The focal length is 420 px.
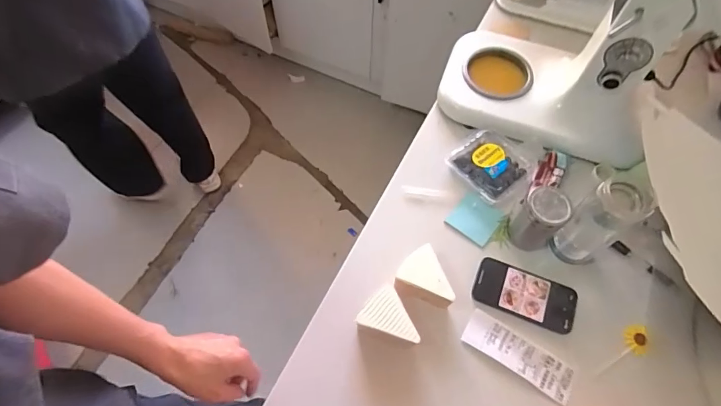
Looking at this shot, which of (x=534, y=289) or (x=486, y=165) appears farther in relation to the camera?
(x=486, y=165)

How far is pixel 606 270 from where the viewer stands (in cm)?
67.0

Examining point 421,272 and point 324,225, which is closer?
point 421,272

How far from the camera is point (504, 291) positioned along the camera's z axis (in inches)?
25.06

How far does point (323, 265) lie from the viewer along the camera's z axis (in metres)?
1.546

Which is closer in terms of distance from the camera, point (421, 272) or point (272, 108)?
point (421, 272)

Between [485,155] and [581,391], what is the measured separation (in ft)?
1.249

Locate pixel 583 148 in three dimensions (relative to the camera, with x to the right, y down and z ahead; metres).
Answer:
(0.390, -0.096, 0.740)

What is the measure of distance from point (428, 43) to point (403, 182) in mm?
866

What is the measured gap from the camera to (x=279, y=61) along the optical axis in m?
1.895

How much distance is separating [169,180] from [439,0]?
1111 millimetres

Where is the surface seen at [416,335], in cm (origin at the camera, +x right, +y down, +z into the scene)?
(7.5, 17.7, 56.3)

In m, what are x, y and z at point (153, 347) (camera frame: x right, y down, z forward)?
(-0.221, 0.155, 0.451)

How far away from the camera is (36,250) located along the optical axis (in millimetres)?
308

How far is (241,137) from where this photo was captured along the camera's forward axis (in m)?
1.702

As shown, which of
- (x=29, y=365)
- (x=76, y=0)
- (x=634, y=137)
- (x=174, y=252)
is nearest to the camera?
(x=29, y=365)

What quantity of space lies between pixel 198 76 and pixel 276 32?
382 mm

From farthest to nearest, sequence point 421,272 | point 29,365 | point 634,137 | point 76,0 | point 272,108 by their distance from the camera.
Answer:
point 272,108, point 76,0, point 634,137, point 421,272, point 29,365

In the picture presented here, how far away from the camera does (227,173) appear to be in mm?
1638

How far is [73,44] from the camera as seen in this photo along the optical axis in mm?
900

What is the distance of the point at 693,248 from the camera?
2.130 ft

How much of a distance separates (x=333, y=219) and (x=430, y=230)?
0.910 m

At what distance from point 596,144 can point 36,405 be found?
813mm
